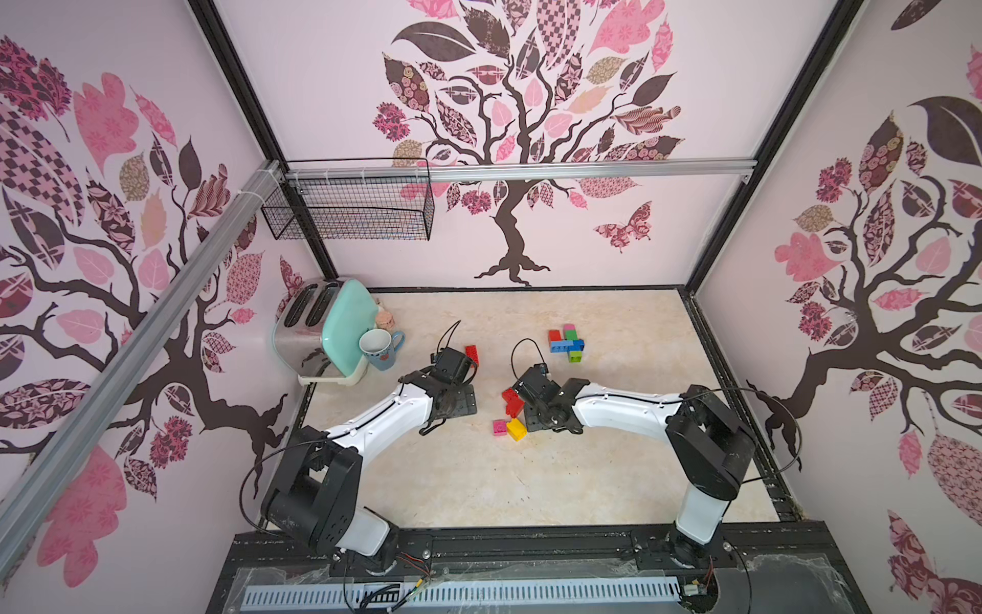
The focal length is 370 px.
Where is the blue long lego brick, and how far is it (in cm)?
(567, 345), 105.8 cm
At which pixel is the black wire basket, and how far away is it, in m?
(393, 199), 0.958 m
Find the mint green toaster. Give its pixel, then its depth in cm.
(317, 329), 91.3 cm
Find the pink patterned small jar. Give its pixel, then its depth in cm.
(384, 320), 101.0 cm
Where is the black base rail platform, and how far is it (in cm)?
(626, 557), 74.4 cm
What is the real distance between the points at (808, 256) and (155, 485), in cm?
132.2
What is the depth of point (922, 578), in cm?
60.9
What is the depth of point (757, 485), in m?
0.84
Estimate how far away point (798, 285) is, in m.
0.84
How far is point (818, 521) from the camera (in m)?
0.80
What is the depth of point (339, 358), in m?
0.92
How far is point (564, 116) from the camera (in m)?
0.86
